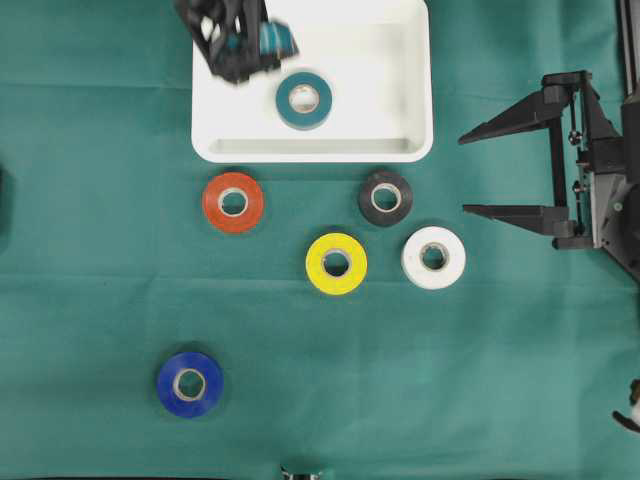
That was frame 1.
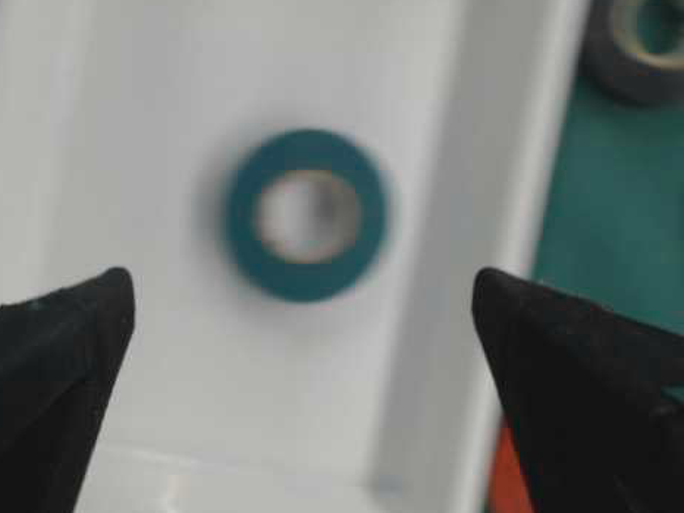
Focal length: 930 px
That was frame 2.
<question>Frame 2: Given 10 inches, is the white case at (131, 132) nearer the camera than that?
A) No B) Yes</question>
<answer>A</answer>
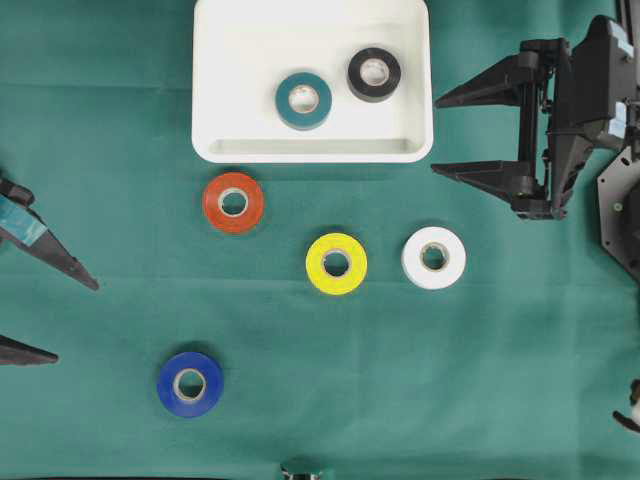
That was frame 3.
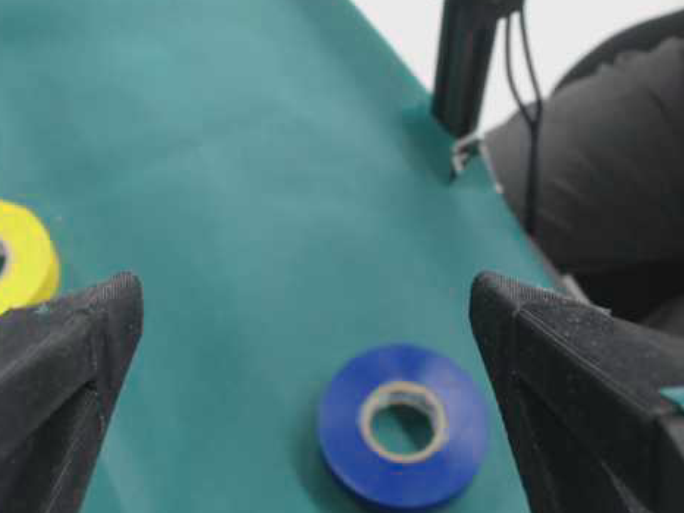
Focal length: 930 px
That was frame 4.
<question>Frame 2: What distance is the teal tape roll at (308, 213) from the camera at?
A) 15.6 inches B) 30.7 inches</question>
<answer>A</answer>
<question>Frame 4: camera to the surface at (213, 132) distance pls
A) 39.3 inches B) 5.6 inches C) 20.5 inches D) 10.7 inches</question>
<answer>C</answer>
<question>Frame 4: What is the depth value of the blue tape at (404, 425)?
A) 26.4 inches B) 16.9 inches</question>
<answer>B</answer>
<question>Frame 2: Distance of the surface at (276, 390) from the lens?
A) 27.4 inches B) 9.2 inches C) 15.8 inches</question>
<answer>C</answer>
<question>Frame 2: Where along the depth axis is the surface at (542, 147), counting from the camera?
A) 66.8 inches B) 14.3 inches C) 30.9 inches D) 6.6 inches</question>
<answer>B</answer>
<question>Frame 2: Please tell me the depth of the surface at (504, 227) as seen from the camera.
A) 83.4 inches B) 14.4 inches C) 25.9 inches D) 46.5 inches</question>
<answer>B</answer>
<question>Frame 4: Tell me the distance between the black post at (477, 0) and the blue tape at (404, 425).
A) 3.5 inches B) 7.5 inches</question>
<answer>B</answer>
